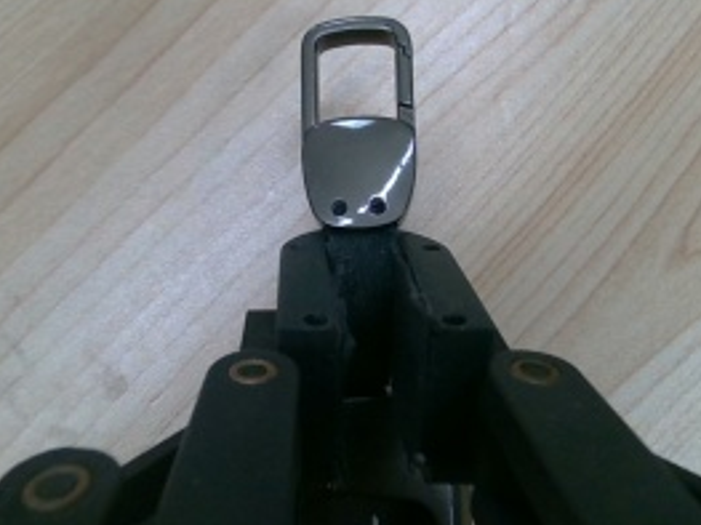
I need to know if pixel [521, 73] is closer than 8 in to the camera.
Yes.
Estimate the extra distance from the camera to pixel [246, 131] compared with pixel [513, 419]. [inches]
2.6 in.
camera to the grey metal key clip @ [358, 129] distance pls
[inches]
3.7 in.
Distance of the grey metal key clip @ [358, 129] relative to pixel [454, 131]? [inches]
2.0 in.
depth of pixel [118, 142]
[inches]
5.2 in.
If I'm looking through this camera, how far away is pixel [454, 131]? [inches]
5.4 in.
